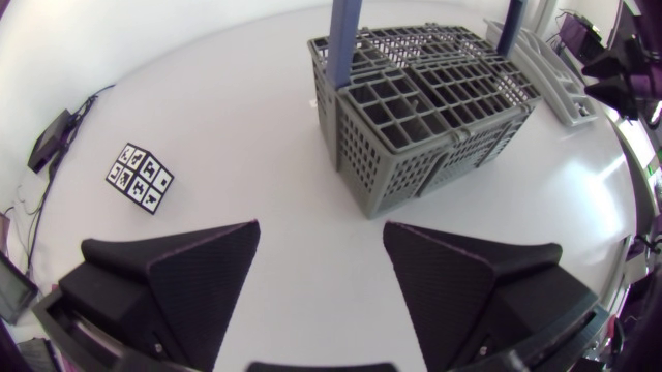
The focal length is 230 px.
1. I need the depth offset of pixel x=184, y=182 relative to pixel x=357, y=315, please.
82 millimetres
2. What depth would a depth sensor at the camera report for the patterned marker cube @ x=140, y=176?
210 millimetres
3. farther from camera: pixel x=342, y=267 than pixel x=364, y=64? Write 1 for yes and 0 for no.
1
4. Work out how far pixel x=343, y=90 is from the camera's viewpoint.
150 millimetres
